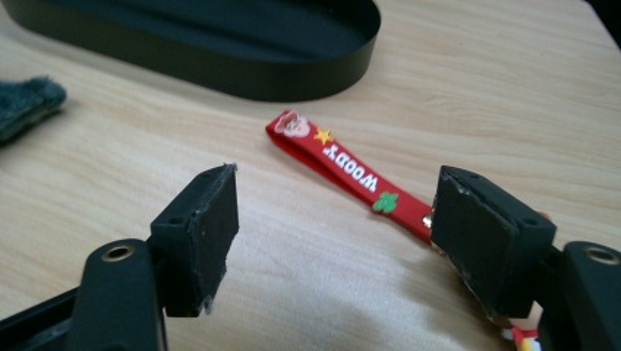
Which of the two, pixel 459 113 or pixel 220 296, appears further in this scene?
pixel 459 113

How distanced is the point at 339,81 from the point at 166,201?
12.7 centimetres

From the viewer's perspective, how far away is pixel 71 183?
0.489 feet

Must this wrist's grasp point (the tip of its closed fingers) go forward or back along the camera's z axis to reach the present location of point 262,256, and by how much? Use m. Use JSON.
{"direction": "forward", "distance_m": 0.025}

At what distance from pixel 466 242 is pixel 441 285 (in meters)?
0.06

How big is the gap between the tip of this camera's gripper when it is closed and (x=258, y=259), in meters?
0.05

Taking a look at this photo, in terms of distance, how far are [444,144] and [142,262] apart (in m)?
0.18

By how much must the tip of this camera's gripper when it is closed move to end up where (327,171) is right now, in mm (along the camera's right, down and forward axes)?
(0, -8, 56)

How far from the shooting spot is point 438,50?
0.27m

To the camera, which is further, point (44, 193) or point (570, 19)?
point (570, 19)

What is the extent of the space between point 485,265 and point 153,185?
0.14 m

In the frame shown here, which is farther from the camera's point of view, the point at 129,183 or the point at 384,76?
the point at 384,76

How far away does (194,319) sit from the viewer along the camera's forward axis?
11.8 cm

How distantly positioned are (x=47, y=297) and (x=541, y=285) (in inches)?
6.18

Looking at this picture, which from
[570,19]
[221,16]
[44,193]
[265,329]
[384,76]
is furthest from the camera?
[570,19]

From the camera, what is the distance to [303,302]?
12.7 centimetres

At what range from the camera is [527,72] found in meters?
0.26

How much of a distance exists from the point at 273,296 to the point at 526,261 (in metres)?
0.09

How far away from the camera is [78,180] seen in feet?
0.49

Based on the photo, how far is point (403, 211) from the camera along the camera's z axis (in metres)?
0.15

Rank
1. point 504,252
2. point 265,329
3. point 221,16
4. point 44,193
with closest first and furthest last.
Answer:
point 504,252
point 265,329
point 44,193
point 221,16

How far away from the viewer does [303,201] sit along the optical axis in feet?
0.52

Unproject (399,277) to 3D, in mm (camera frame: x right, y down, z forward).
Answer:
(39, 44, 138)

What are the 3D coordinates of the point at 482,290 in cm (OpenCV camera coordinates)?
(4.3, 2.9, 7.9)

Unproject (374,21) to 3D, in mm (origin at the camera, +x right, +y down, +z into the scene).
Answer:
(49, -119, 244)

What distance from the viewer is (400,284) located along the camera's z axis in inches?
5.35

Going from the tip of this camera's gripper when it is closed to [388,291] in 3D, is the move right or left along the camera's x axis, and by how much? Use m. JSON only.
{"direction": "right", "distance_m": 0.024}
